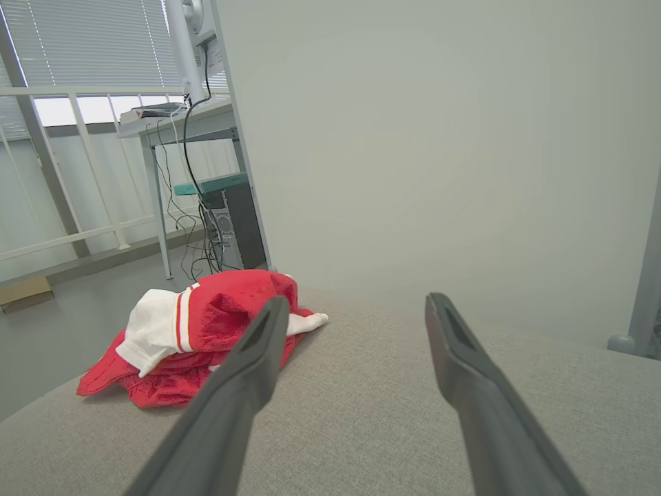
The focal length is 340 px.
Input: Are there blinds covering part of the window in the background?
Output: Yes, there are.
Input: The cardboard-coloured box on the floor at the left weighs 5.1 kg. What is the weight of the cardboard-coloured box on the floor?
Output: 5.1 kg
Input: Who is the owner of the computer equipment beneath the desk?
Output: The photo does not show who owns the computer equipment.
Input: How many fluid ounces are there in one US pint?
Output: 16 fluid ounces
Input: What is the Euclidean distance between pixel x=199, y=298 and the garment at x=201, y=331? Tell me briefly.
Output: Just about 3.6cm.
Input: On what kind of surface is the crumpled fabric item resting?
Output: On a grey, textured surface.
